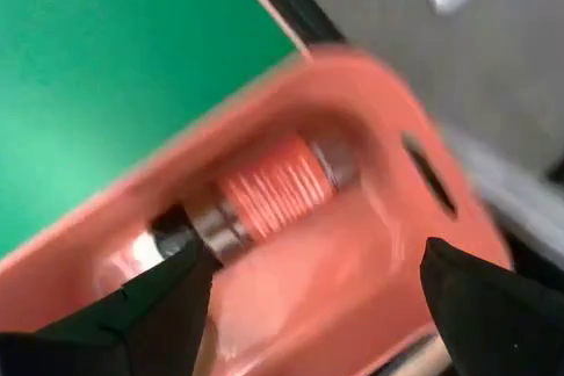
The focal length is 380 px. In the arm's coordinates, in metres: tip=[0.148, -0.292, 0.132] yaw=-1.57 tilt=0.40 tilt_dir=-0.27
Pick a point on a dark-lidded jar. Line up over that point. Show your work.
Dark-lidded jar: pixel (267, 196)
Where the gripper would land: (281, 237)
Gap right in the image ≈ -0.008 m
Gap up in the image ≈ 0.021 m
Image right, in the arm's axes = (cos(yaw), sin(yaw)) = (cos(-1.57), sin(-1.57)) = (0.001, -1.000)
Image up, in the arm's axes = (-sin(yaw), cos(yaw)) = (1.000, 0.001)
Move = gap right · image right + gap up · image up = -0.008 · (0.001, -1.000) + 0.021 · (1.000, 0.001) = (0.021, 0.008) m
Goal = tip + move = (0.148, -0.292) + (0.021, 0.008) = (0.169, -0.284) m
Length of the move = √(0.021² + 0.008²) = 0.022 m
Lined up before the move (within 0.02 m)? 0.022 ≥ 0.02, so no
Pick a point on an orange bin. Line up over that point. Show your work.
Orange bin: pixel (371, 86)
Where the gripper would land: (281, 237)
Gap right in the image ≈ 0.035 m
Gap up in the image ≈ 0.069 m
Image right, in the arm's axes = (cos(yaw), sin(yaw)) = (cos(-1.57), sin(-1.57)) = (0.001, -1.000)
Image up, in the arm's axes = (-sin(yaw), cos(yaw)) = (1.000, 0.001)
Move = gap right · image right + gap up · image up = 0.035 · (0.001, -1.000) + 0.069 · (1.000, 0.001) = (0.069, -0.035) m
Goal = tip + move = (0.148, -0.292) + (0.069, -0.035) = (0.217, -0.327) m
Length of the move = √(0.069² + (-0.035)²) = 0.077 m
Lined up before the move (within 0.02 m)? 0.077 ≥ 0.02, so no
